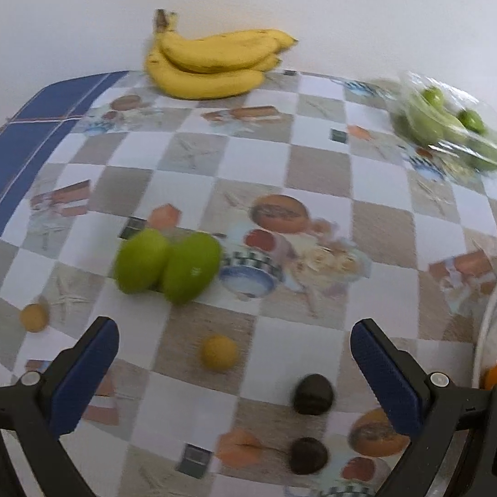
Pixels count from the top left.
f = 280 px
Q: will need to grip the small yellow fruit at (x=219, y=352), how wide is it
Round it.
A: Best guess: 3 centimeters.
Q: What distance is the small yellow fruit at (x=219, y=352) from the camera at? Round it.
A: The small yellow fruit at (x=219, y=352) sits about 17 centimeters away.
